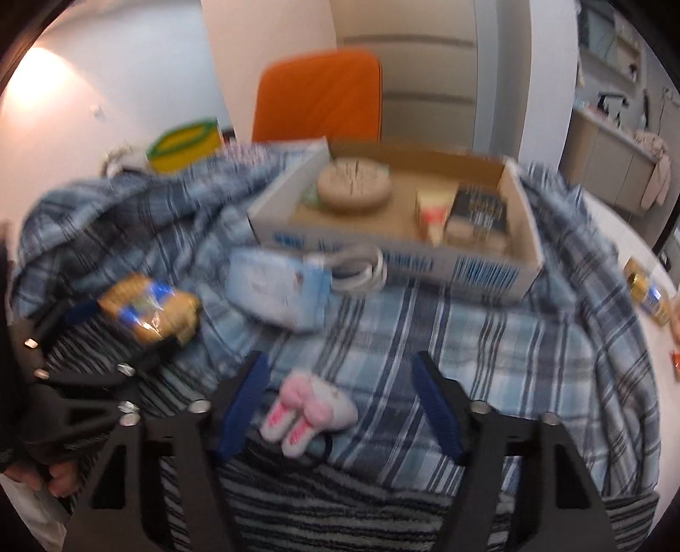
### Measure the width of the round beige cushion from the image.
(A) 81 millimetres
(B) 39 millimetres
A

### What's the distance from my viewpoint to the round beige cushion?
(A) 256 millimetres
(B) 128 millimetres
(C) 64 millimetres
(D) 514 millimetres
A

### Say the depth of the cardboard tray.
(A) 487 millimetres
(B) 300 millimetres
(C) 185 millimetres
C

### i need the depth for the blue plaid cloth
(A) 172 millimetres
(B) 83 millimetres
A

